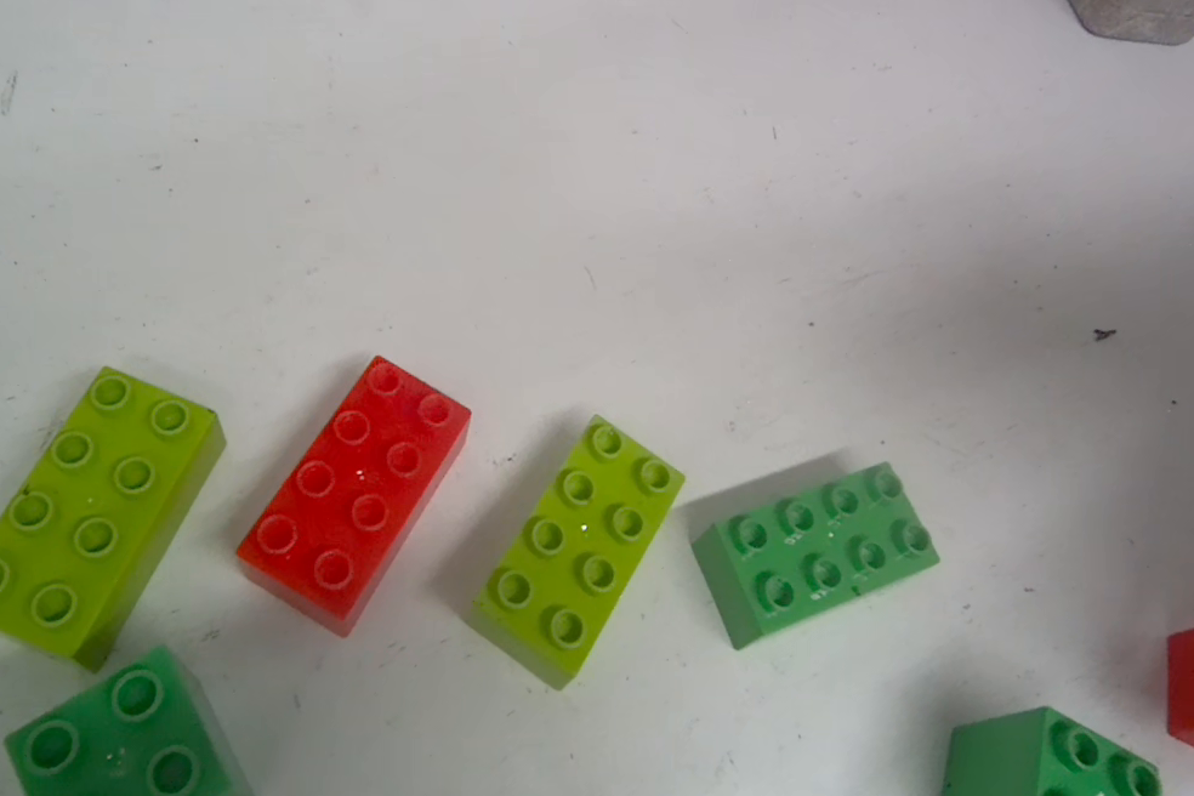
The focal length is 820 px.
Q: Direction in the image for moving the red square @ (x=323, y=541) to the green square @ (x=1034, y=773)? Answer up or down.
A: Down.
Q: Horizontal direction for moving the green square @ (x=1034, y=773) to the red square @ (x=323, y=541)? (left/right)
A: Left.
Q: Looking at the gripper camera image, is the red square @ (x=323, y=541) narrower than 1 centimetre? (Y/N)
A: N.
